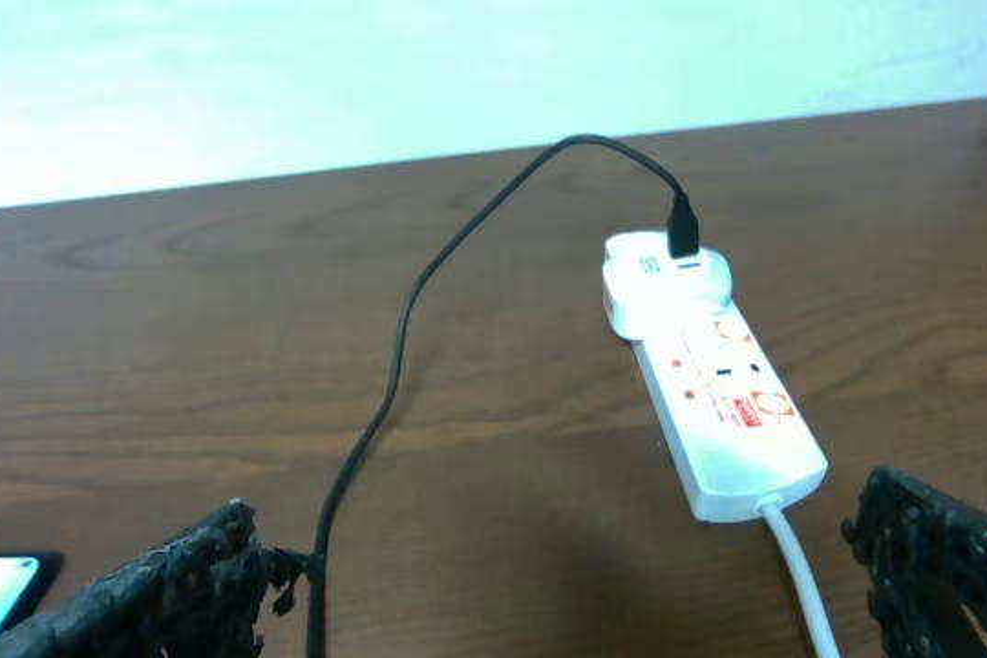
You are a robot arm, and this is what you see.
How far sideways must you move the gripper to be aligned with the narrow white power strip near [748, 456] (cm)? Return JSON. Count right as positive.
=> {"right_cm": 9.5}
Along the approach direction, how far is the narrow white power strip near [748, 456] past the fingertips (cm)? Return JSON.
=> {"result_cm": 14.9}
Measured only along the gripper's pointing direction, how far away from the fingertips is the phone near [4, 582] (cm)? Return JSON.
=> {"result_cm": 11.8}
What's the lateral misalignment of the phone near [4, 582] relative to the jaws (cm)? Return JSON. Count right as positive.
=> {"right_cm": -23.9}
